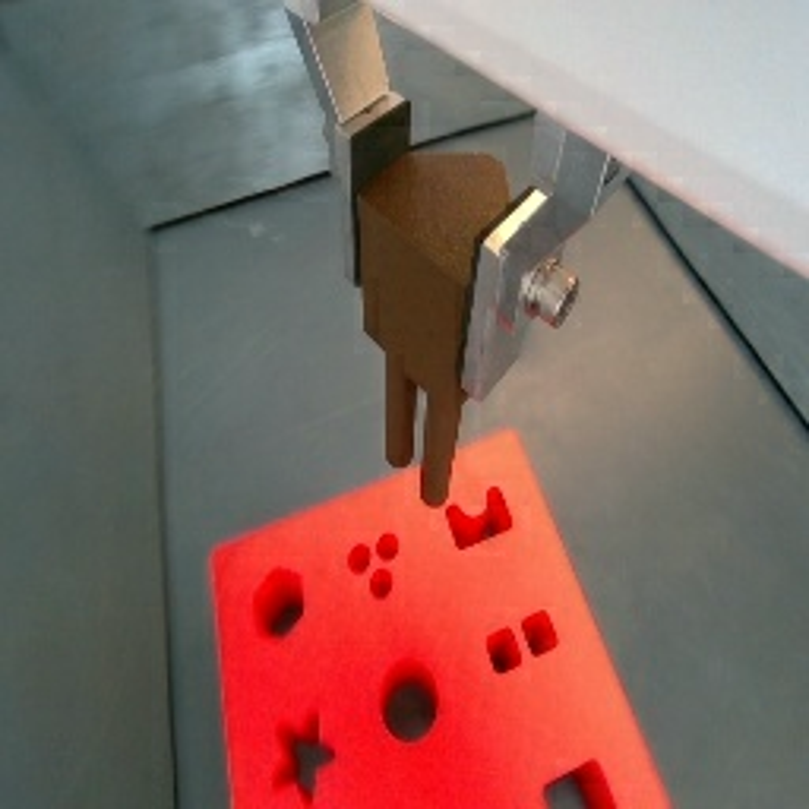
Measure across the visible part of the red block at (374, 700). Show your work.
Actual size ≈ 22.9 cm
Opposite edges: (229, 758), (591, 616)
Apparent size = √((591 − 229)² + (758 − 616)²) = 389 px
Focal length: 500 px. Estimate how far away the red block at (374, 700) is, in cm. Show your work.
Distance = focal length × actual size / apparent size = 500 × 22.9 / 389 = 29.4 cm
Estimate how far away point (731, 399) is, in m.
0.441
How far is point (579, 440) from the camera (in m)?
0.428
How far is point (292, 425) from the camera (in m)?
0.445
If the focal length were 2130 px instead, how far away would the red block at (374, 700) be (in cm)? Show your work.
Distance = focal length × actual size / apparent size = 2130 × 22.9 / 389 = 125.4 cm
